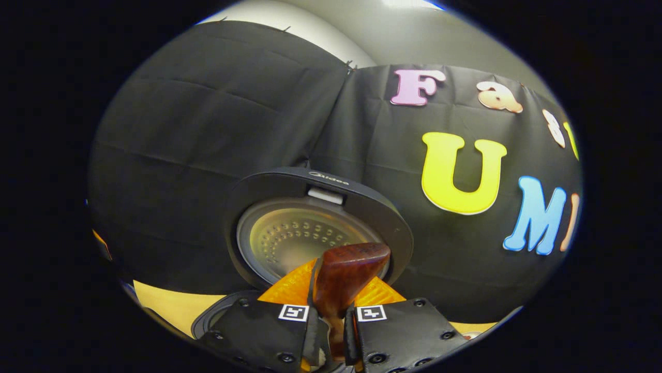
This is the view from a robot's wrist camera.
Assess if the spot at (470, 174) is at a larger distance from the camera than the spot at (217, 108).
no
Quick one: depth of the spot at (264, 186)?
I'd say 12.6 cm.
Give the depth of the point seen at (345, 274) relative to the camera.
Roughly 6.0 cm.
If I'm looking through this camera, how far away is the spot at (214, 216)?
The depth is 59.5 cm.
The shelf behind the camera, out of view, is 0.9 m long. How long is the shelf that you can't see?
0.9 m
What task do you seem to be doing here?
I seem to be using a shiny reddish-brown object held in my gripper at a Midea appliance.
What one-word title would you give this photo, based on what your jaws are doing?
Gripping
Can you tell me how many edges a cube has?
12 edges
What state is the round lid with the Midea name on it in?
Open, standing up
